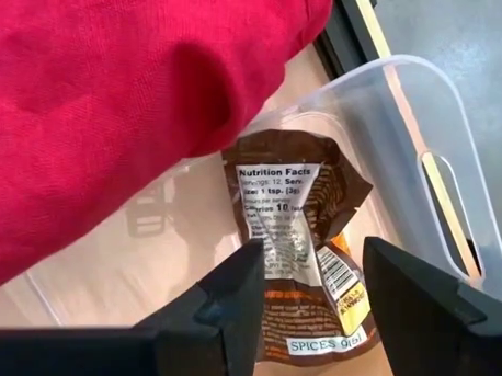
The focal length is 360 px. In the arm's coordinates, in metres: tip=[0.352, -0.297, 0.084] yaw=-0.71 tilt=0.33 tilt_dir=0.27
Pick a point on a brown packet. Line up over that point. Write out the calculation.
Brown packet: at (294, 252)
Spot straight below the gripper: (273, 223)
Error right in the picture ≈ 0.011 m
Error up in the picture ≈ -0.014 m
Picture right, in the arm's axes = (cos(yaw), sin(yaw)) = (cos(-0.71), sin(-0.71)) = (0.758, -0.652)
Picture up, in the arm's axes = (-sin(yaw), cos(yaw)) = (0.652, 0.758)
Move = error right * picture right + error up * picture up = 0.011 * (0.758, -0.652) + (-0.014) * (0.652, 0.758) = (-0.001, -0.018) m
Target = tip + move = (0.352, -0.297) + (-0.001, -0.018) = (0.351, -0.315) m
Length of the move = sqrt((-0.001)^2 + (-0.018)^2) = 0.018 m
Already lined up (within 0.02 m)? 0.018 < 0.02, so yes
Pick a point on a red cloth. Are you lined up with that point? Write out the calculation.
Red cloth: at (91, 99)
Spot straight below the gripper: (273, 223)
Error right in the picture ≈ -0.056 m
Error up in the picture ≈ 0.044 m
Picture right, in the arm's axes = (cos(yaw), sin(yaw)) = (cos(-0.71), sin(-0.71)) = (0.758, -0.652)
Picture up, in the arm's axes = (-sin(yaw), cos(yaw)) = (0.652, 0.758)
Move = error right * picture right + error up * picture up = -0.056 * (0.758, -0.652) + 0.044 * (0.652, 0.758) = (-0.014, 0.070) m
Target = tip + move = (0.352, -0.297) + (-0.014, 0.070) = (0.338, -0.227) m
Length of the move = sqrt((-0.014)^2 + 0.070^2) = 0.071 m
Lined up (within 0.02 m)? 0.071 >= 0.02, so no
